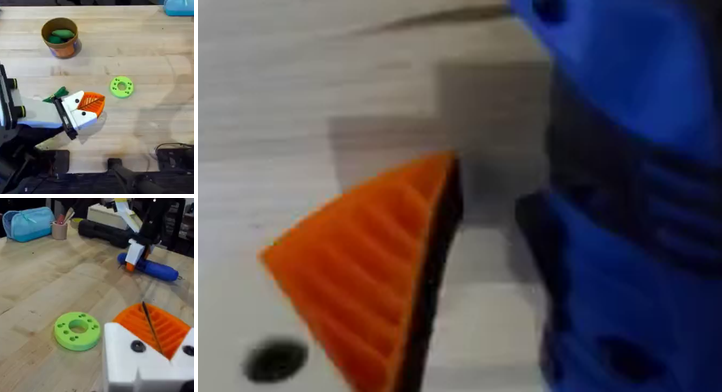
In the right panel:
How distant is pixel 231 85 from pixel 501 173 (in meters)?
0.061

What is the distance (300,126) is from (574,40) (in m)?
0.065

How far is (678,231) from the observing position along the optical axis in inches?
6.14

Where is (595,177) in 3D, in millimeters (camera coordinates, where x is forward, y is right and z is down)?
(138, 24, -3)

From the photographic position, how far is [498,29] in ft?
0.518

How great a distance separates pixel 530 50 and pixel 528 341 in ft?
0.301

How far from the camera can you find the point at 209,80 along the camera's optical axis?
0.585 ft

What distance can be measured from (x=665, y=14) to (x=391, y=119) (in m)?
0.065

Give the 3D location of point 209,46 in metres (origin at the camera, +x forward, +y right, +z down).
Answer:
(0.173, -0.051, -0.031)

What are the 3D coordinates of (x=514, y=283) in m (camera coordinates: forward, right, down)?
(0.205, 0.014, 0.022)

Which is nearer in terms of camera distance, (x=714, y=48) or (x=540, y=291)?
(x=714, y=48)

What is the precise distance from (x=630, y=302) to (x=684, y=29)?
2.12 inches

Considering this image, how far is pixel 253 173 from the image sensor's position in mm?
193

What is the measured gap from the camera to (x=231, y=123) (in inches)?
7.27

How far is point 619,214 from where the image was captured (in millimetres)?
139

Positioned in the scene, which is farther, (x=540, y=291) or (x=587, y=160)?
(x=540, y=291)

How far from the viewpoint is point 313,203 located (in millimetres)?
196

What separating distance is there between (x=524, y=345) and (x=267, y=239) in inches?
2.86

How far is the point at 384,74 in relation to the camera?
6.67 inches

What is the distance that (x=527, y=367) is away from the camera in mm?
226

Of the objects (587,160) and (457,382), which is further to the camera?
(457,382)
